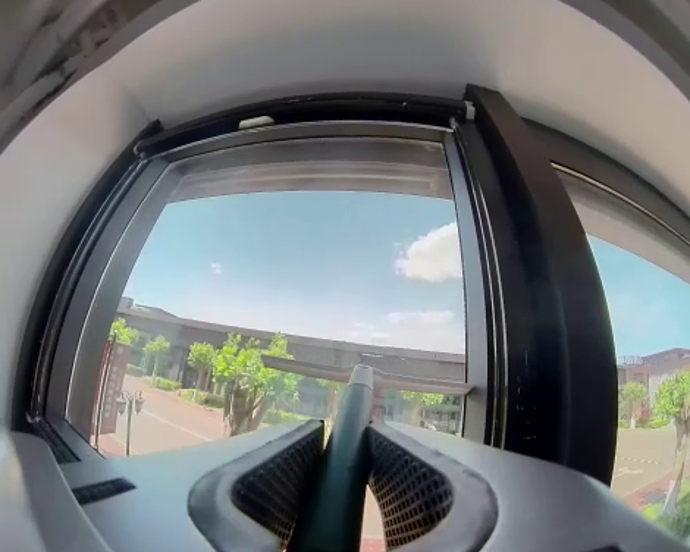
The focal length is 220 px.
Can you tell me which is farther away, the point at (521, 294) or the handle near (336, 489)?
the point at (521, 294)
Which is further off, the point at (162, 222) or the point at (419, 344)?
the point at (162, 222)
depth from camera for the point at (341, 292)
12.3 inches
Distance of the point at (464, 370) from camera < 7 inches? Answer yes or no.
no
Say the depth of the point at (429, 353).
10.1 inches
Looking at this photo, what's the depth of the point at (488, 417)?
6.5 inches
